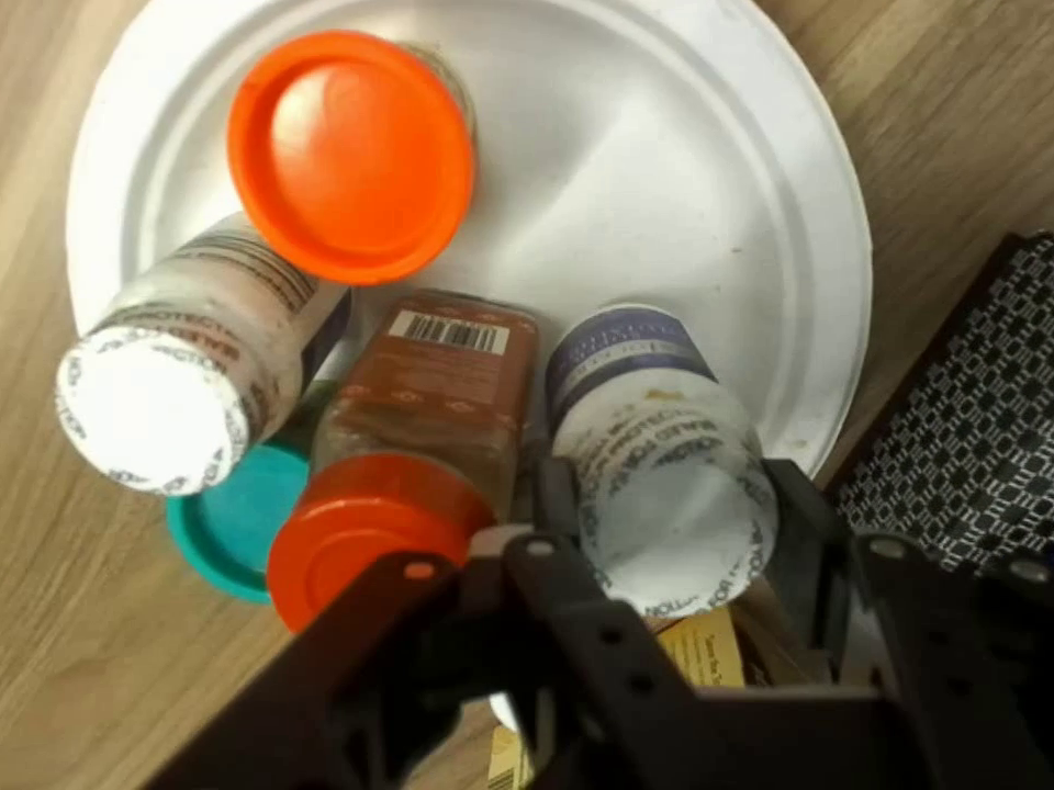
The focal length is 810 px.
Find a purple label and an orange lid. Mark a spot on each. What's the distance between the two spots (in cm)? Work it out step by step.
Purple label: pixel (631, 338), depth ≈ 19.3 cm
Orange lid: pixel (354, 166), depth ≈ 17.0 cm
Gap across the image ≈ 7.1 cm
Depth gap = 19.3 − 17.0 = 2.3 cm
Total distance = √(gap across the image² + depth gap²) = √(7.1² + 2.3²) = 7.5 cm
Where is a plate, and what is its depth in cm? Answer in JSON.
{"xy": [665, 195], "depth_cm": 21.8}
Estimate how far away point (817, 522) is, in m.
0.14
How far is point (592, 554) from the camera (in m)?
0.15
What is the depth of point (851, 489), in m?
0.24
